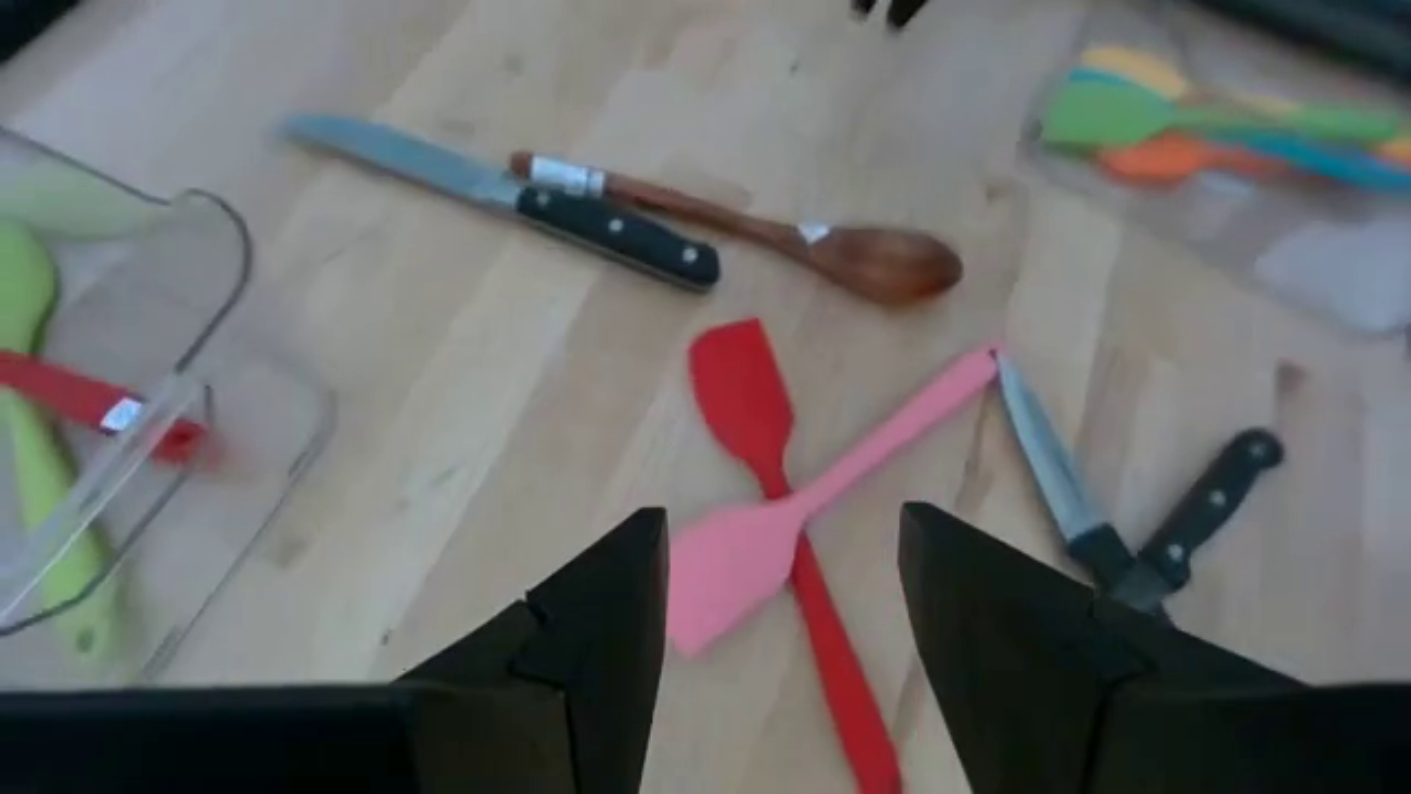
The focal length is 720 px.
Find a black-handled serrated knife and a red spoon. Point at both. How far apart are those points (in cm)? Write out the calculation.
Black-handled serrated knife: pixel (589, 221), depth ~ 32.4 cm
Red spoon: pixel (741, 398), depth ~ 31.1 cm
Offset in the image plane ~ 10.5 cm
Depth offset = 32.4 - 31.1 = 1.3 cm
Distance = sqrt(offset in the image plane**2 + depth offset**2) = sqrt(10.5**2 + 1.3**2) = 10.6 cm
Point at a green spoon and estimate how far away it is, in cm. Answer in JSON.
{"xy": [84, 625], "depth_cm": 24.8}
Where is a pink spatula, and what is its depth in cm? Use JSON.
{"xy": [733, 552], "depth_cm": 27.6}
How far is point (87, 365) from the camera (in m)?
0.285
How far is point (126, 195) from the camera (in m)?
0.316
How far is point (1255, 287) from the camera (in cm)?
37.9
